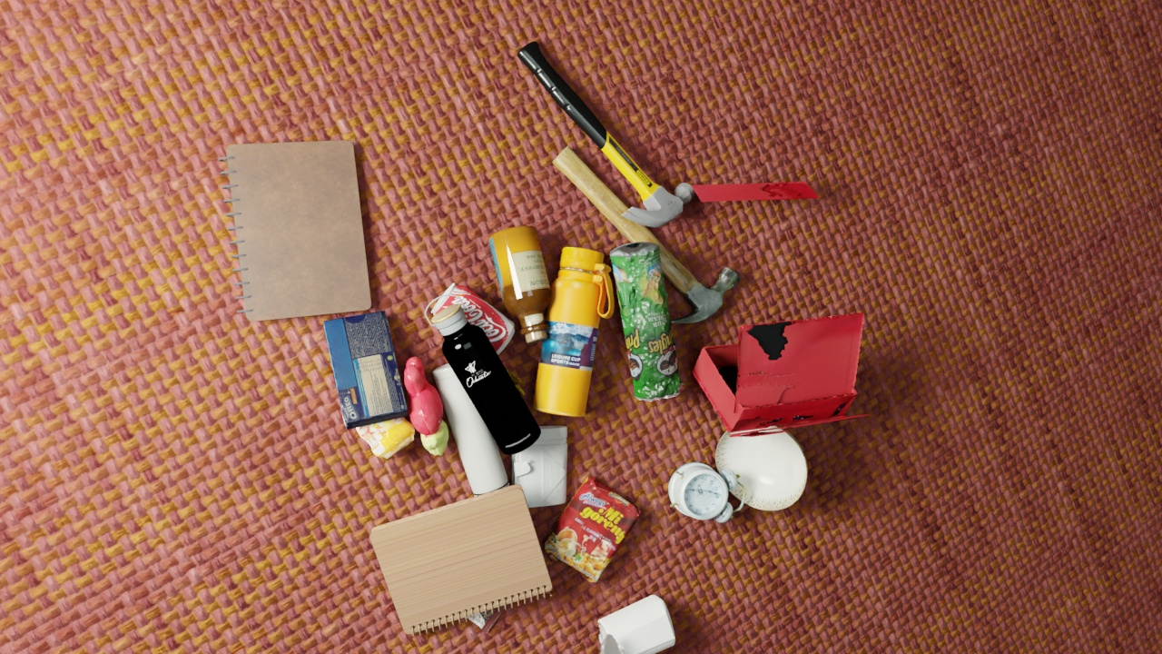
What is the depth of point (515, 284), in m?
1.113
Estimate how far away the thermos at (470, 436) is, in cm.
114.9
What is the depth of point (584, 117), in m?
1.177
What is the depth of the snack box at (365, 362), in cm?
108.5
